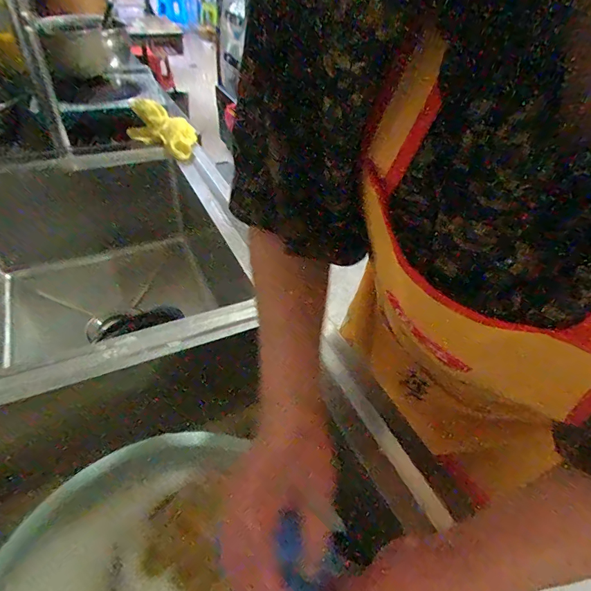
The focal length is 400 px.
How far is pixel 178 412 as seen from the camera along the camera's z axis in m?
0.49

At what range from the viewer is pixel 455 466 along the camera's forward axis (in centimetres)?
38.2

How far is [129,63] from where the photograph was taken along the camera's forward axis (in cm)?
111.2

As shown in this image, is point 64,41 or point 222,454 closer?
point 222,454

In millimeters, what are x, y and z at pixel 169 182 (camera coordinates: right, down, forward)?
(-282, -252, 891)

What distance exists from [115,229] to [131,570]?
2.018 feet

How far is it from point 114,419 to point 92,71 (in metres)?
0.83

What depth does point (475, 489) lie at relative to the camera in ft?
1.20

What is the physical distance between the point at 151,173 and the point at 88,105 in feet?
0.55

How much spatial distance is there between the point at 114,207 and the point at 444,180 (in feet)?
2.38

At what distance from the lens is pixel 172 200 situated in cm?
91.4

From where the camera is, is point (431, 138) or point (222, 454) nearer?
point (431, 138)

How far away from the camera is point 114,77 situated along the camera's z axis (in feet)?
3.33

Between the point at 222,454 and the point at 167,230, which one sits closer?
the point at 222,454

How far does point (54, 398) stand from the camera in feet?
1.43

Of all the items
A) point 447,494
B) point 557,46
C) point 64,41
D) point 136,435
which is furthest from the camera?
point 64,41

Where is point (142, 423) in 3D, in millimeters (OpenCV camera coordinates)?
(-184, 153, 479)

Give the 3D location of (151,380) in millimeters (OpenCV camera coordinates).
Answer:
(-172, 102, 476)

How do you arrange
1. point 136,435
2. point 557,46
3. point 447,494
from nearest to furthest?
point 557,46 → point 447,494 → point 136,435

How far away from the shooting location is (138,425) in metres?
0.48

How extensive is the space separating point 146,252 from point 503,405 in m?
0.79

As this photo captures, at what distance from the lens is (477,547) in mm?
340
